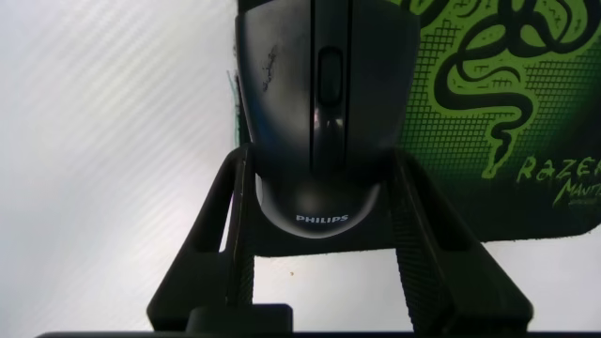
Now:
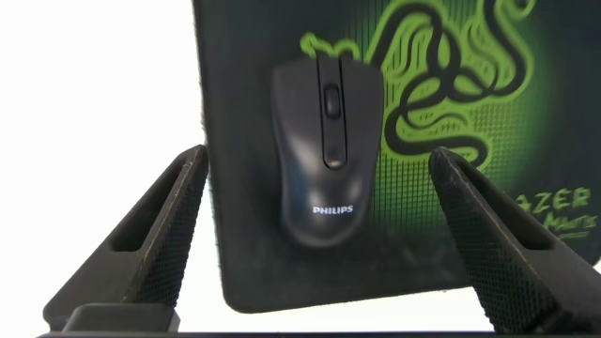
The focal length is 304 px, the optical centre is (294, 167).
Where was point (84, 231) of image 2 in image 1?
[93, 165]
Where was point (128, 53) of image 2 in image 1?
out of view
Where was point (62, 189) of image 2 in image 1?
[65, 115]
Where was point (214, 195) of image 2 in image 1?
[242, 136]
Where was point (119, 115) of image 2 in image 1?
[136, 30]
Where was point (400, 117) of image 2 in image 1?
[454, 67]
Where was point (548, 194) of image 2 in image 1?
[574, 161]
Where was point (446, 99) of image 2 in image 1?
[506, 50]
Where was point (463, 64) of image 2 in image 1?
[536, 10]
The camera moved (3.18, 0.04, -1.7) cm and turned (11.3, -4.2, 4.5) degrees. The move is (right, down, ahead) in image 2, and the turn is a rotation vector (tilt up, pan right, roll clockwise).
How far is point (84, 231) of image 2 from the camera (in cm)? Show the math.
In image 1: (93, 165)
Lens distortion: small
Without the rotation = (93, 165) rotated by (-11.3, 4.2, -4.5) degrees = (122, 239)
Disparity in x = 122 − 84 = 38 px
Pixels from centre = 122 − 294 = -172 px
Depth = (focal length × move right − pixels from centre × move ahead) ÷ disparity = (304 × 3.18 − (-172) × (-1.7)) ÷ 38 = (966.72 − 292.4) ÷ 38 = 674.32 ÷ 38 = 17.7 cm
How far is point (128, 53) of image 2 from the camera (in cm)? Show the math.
In image 1: out of view, so can't triangulate
Depth by eye ≈ 15.7 cm
